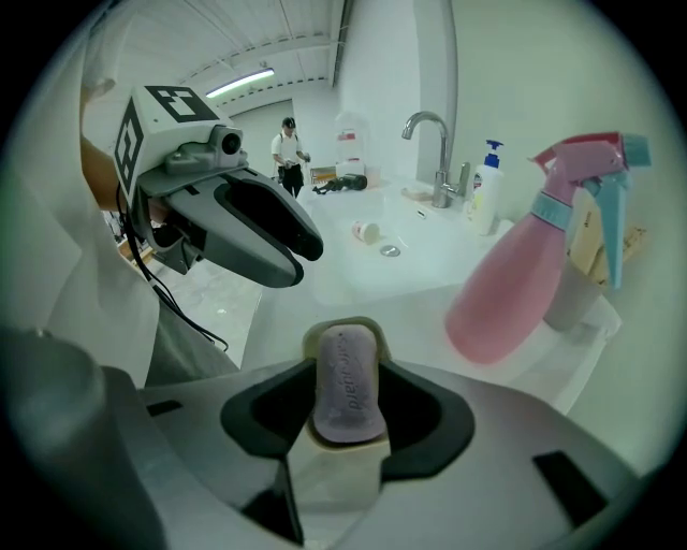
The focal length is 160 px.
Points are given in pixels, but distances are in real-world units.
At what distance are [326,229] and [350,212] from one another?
0.553 ft

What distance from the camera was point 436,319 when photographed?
0.174 meters

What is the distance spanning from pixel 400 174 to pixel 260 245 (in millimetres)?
950

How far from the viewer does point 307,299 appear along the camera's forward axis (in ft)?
0.663

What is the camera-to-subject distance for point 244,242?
82 millimetres

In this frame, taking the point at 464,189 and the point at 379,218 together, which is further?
the point at 379,218

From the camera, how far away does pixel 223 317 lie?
1.164 m

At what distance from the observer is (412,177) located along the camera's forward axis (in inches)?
26.00

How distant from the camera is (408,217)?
54.2 cm

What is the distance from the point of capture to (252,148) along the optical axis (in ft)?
10.026

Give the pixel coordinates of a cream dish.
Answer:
(369, 324)

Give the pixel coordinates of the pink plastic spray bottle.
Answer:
[515,280]

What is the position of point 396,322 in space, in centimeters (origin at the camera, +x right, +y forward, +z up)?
(5.8, 17.6, -5.1)

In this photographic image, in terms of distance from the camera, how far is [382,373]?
0.283 feet

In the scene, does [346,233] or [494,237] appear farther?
[346,233]

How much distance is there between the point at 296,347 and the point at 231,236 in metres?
0.116

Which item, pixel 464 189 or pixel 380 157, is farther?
pixel 380 157

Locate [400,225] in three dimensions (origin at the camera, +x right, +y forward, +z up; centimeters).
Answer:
(21.5, 59.6, 20.7)

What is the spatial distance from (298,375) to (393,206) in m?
0.698
